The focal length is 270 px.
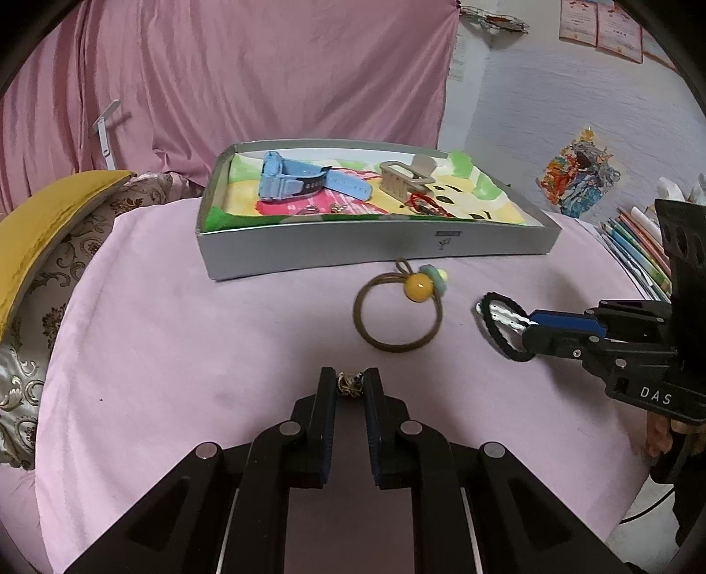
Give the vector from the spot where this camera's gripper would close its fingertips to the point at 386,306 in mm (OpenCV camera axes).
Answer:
(23, -35, 32)

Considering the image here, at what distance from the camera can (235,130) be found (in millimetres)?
874

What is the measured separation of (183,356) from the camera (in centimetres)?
12.2

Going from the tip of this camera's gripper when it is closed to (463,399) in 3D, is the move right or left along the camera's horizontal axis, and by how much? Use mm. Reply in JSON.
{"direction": "right", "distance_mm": 60}

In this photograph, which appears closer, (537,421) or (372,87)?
(537,421)

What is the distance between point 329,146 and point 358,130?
86.7 cm

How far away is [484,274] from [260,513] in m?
0.216

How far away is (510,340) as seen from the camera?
158mm

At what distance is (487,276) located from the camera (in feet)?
0.657

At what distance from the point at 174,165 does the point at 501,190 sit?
1182 mm

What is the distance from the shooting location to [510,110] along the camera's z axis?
2.647ft

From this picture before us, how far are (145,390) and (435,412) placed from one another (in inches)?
5.80

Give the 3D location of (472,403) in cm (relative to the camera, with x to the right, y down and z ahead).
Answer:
(6.5, 5.1, 12.6)

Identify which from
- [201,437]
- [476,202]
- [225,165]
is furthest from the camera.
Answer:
[476,202]

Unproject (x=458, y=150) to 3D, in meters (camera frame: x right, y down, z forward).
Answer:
(0.575, -0.822, 1.167)

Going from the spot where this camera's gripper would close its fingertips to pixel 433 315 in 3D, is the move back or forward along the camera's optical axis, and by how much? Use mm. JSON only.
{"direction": "forward", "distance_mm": 33}

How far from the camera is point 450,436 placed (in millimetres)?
114

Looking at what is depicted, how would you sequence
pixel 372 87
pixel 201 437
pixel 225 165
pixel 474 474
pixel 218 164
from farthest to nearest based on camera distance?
pixel 372 87 → pixel 225 165 → pixel 218 164 → pixel 201 437 → pixel 474 474

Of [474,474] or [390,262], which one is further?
[390,262]

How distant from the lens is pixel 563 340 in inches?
4.68

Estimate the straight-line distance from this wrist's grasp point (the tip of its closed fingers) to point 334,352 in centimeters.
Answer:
1.5

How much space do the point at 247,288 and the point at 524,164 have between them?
1216 mm

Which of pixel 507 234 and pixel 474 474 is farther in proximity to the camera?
pixel 507 234

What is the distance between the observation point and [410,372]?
13.5 centimetres

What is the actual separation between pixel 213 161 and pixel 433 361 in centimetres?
121.2

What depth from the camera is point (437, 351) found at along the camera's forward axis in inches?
5.75

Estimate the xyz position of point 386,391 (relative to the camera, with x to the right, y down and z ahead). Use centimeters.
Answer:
(1.8, 4.1, 12.7)
